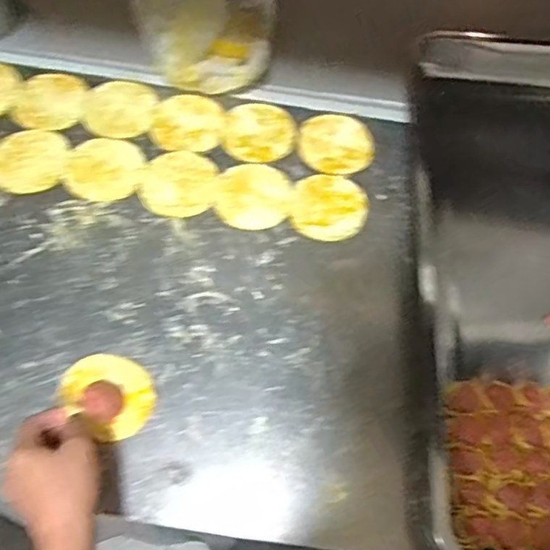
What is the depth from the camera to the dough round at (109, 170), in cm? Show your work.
Edges: (64, 168), (143, 168)
Actual size parallel to the image plane ≈ 8.9 cm
Size in the image = 143 − 64 = 79 px
Focal length ≈ 570 px
Depth = focal length × actual size ÷ size in the image = 570 × 8.9 ÷ 79 = 64.2 cm
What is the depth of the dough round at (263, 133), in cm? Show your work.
Edges: (221, 133), (297, 133)
Actual size parallel to the image plane ≈ 8.9 cm
Size in the image = 297 − 221 = 76 px
Depth = focal length × actual size ÷ size in the image = 570 × 8.9 ÷ 76 = 66.8 cm
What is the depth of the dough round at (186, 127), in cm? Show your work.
Edges: (152, 123), (223, 123)
Actual size parallel to the image plane ≈ 8.3 cm
Size in the image = 223 − 152 = 71 px
Depth = focal length × actual size ÷ size in the image = 570 × 8.3 ÷ 71 = 66.6 cm
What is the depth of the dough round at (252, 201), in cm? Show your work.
Edges: (214, 197), (290, 197)
Actual size parallel to the image plane ≈ 8.5 cm
Size in the image = 290 − 214 = 76 px
Depth = focal length × actual size ÷ size in the image = 570 × 8.5 ÷ 76 = 63.8 cm
